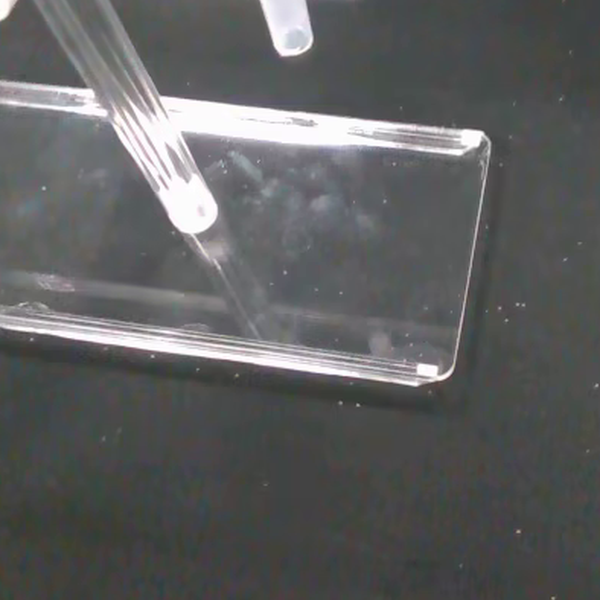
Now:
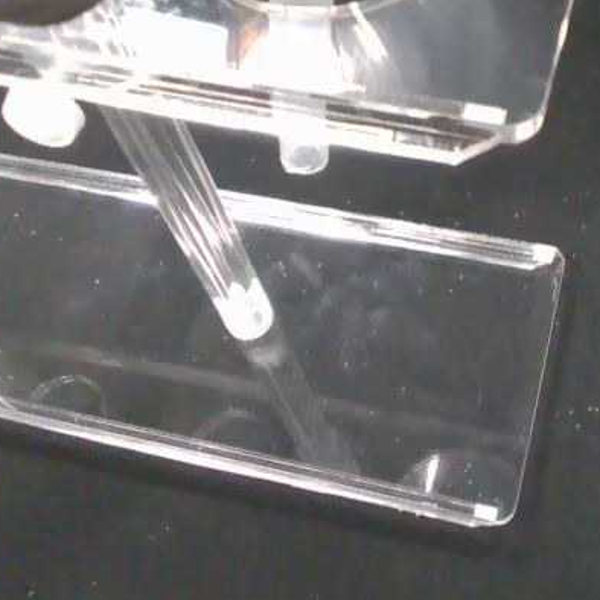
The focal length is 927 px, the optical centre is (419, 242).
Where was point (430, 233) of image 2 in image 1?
[363, 127]
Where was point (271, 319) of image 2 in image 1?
[215, 213]
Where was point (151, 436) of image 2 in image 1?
[105, 326]
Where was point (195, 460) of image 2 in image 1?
[150, 347]
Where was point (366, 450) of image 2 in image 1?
[312, 326]
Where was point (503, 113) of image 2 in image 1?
out of view
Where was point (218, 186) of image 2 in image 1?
[155, 94]
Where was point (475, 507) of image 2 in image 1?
[417, 367]
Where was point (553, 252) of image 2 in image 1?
[480, 136]
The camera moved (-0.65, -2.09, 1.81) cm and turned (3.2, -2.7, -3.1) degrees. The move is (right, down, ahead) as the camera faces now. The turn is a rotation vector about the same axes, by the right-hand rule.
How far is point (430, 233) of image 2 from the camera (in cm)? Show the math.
In image 1: (363, 127)
Lens distortion: small
Corrected for the turn = (363, 127) rotated by (-3.2, 2.7, 3.1) degrees = (412, 178)
Shift in y = 178 − 233 = -55 px
Pixels from centre = 178 − 242 = -64 px
Depth = (focal length × move down − pixels from centre × move ahead) ÷ shift = (927 × (-2.09) − (-64) × 1.81) ÷ (-55) = (-1937.43 − (-115.84)) ÷ (-55) = -1821.59 ÷ (-55) = 33.1 cm
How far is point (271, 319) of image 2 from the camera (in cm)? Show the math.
In image 1: (215, 213)
Lens distortion: small
Corrected for the turn = (215, 213) rotated by (-3.2, 2.7, 3.1) degrees = (261, 255)
Shift in y = 255 − 319 = -64 px
Pixels from centre = 255 − 242 = 13 px
Depth = (focal length × move down − pixels from centre × move ahead) ÷ shift = (927 × (-2.09) − 13 × 1.81) ÷ (-64) = (-1937.43 − 23.53) ÷ (-64) = -1960.96 ÷ (-64) = 30.6 cm
